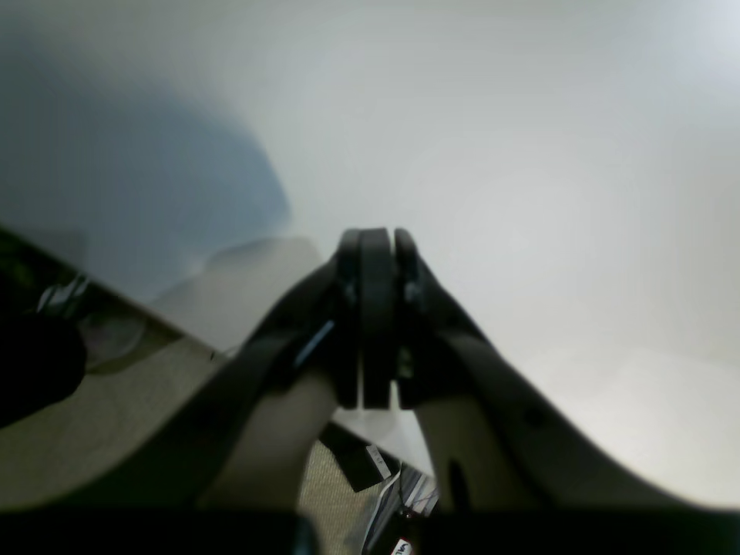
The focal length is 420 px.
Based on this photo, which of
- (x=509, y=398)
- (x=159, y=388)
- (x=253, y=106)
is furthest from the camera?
(x=159, y=388)

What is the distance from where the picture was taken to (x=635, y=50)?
15.4 centimetres

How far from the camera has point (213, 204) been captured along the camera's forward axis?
14.5cm

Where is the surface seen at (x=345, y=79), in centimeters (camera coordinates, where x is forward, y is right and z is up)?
(14.7, -0.8, 6.9)

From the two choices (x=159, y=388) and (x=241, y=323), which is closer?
(x=241, y=323)

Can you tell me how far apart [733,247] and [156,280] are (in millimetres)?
214

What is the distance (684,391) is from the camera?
6.24 inches

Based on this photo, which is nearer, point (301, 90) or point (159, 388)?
point (301, 90)

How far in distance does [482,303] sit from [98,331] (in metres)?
0.846

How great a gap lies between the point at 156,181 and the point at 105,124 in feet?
0.082

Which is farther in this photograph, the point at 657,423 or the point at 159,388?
the point at 159,388

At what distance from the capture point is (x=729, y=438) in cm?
16.0

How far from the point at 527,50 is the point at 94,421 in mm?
1063

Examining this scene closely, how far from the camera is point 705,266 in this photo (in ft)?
0.518

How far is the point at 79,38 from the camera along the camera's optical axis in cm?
14.0

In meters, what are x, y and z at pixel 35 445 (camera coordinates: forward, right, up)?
(0.891, -0.718, -0.362)

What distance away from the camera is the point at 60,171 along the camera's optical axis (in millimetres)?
141

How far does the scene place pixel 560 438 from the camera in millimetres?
59

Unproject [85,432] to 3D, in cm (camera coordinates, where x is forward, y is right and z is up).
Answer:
(89.6, -61.3, -33.4)

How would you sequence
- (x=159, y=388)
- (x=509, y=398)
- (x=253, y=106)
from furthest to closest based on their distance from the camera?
(x=159, y=388)
(x=253, y=106)
(x=509, y=398)

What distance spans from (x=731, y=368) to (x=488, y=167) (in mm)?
124

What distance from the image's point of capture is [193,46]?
0.143 meters

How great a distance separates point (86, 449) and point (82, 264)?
0.986m
